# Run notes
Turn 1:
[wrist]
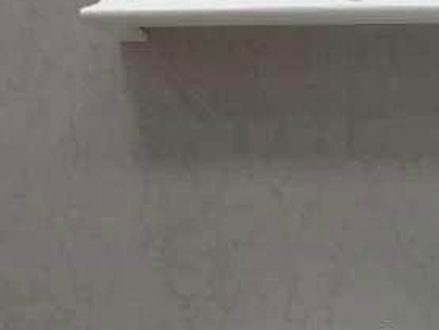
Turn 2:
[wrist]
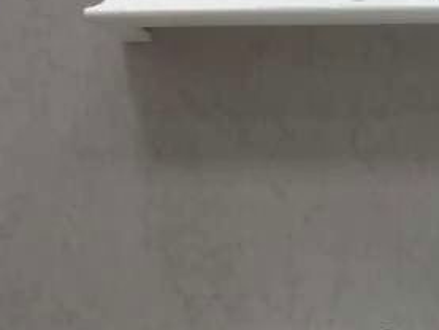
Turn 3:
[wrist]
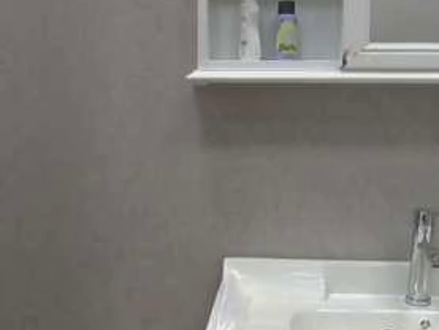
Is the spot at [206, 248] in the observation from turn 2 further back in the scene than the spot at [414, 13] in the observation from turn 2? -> Yes
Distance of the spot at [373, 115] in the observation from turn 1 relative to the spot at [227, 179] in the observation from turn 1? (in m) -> Roughly 0.161 m in a straight line.
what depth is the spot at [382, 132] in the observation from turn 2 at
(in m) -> I'd estimate 0.631 m.
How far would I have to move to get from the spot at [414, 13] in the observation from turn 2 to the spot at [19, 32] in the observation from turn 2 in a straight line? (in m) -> It comes to 0.404 m.
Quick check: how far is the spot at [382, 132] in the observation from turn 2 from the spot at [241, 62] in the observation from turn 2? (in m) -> I get 0.159 m.
